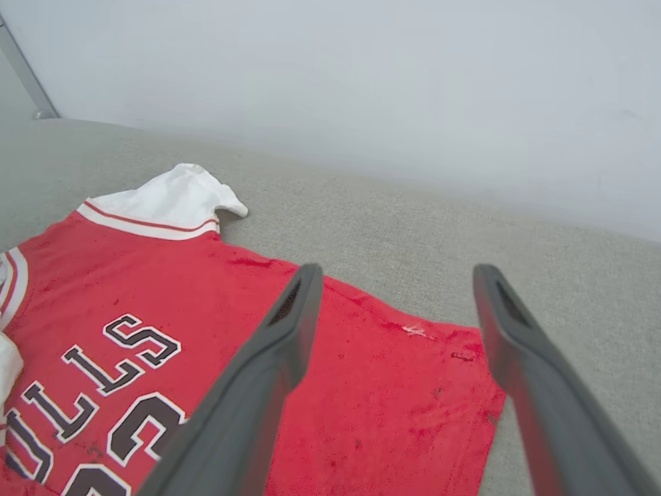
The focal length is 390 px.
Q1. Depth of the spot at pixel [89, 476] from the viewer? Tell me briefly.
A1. About 24.9 cm.

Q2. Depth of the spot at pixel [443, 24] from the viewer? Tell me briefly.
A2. About 47.4 cm.

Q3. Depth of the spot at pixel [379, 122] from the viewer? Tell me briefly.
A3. About 60.9 cm.

